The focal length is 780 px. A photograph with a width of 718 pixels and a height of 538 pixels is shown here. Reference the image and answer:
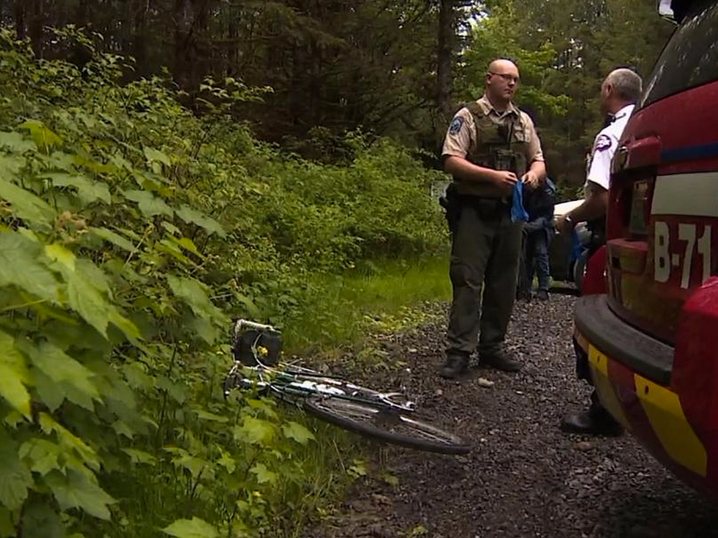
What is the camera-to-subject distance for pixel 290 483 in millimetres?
3102

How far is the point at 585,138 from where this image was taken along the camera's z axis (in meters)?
38.7

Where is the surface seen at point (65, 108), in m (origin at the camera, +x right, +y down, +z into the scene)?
(-2.06, -1.13, 5.39)

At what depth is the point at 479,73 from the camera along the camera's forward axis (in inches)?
805

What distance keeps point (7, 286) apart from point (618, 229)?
2211mm

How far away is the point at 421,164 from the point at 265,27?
408 centimetres

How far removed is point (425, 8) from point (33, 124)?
1578 centimetres

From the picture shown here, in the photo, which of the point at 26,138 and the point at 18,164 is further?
the point at 26,138

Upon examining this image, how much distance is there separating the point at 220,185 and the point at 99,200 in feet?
8.39

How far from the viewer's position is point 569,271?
10485 mm

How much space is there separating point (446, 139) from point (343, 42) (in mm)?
10733

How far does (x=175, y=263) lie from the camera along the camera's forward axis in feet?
9.59

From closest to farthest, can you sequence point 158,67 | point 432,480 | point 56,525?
point 56,525, point 432,480, point 158,67

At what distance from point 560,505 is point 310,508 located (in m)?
1.03

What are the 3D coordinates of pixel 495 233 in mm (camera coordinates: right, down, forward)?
(866, -223, 4996)

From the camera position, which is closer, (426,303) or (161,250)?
(161,250)

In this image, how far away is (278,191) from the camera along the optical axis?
9.18 meters

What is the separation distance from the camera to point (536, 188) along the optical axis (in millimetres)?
5154

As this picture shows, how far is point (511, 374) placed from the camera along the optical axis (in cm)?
515

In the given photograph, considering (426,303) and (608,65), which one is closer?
(426,303)

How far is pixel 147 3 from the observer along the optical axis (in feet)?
45.7

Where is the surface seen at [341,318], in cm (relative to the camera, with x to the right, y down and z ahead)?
(-14, 39, 617)

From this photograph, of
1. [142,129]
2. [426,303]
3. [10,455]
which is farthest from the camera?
[426,303]
